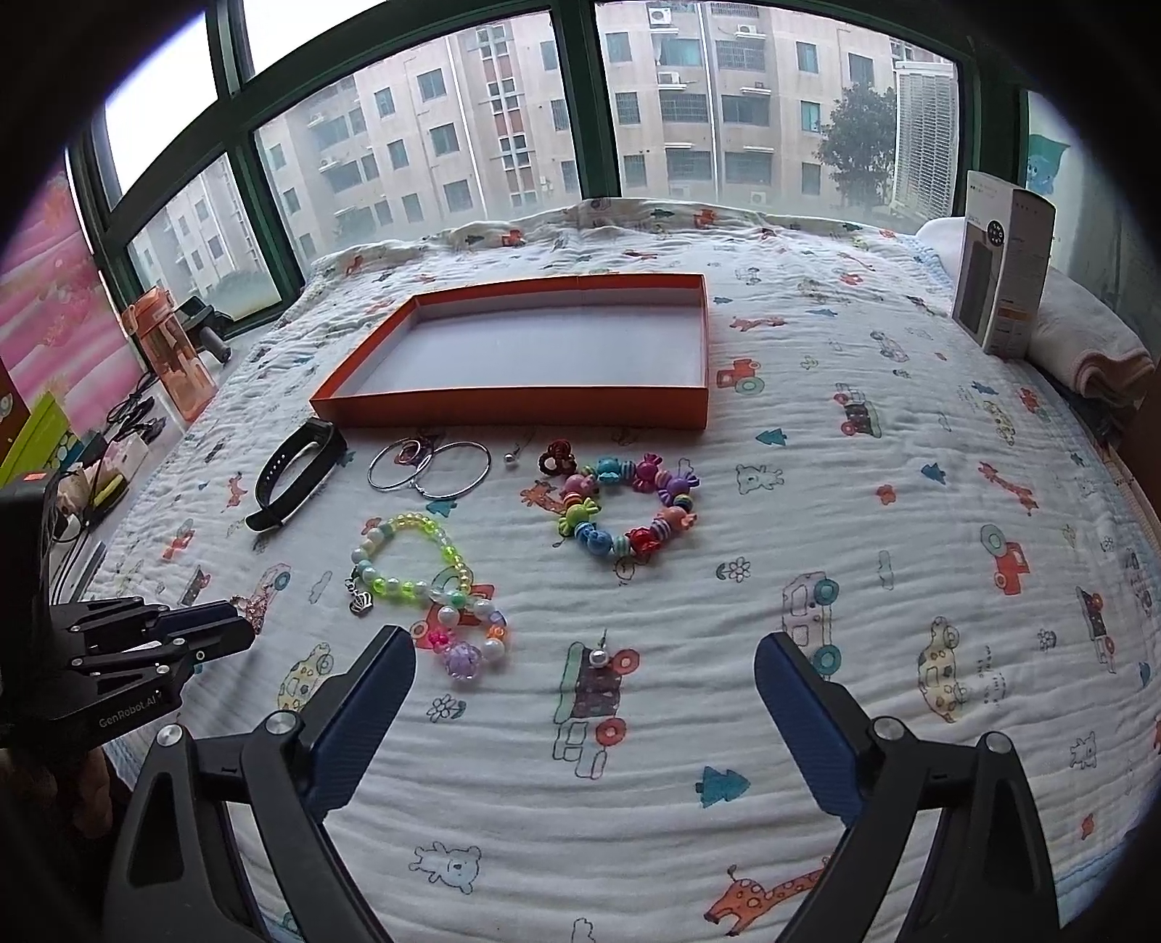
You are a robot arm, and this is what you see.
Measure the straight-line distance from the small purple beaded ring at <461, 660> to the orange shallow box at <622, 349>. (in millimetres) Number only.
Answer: 254
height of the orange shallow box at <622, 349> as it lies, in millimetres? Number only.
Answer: 30
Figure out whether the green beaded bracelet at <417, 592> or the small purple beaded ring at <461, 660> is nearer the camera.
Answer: small purple beaded ring
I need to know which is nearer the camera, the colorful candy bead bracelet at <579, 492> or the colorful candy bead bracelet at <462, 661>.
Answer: colorful candy bead bracelet at <462, 661>
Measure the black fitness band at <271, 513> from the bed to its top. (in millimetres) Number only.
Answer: 22
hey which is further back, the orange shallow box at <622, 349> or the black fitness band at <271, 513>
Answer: orange shallow box
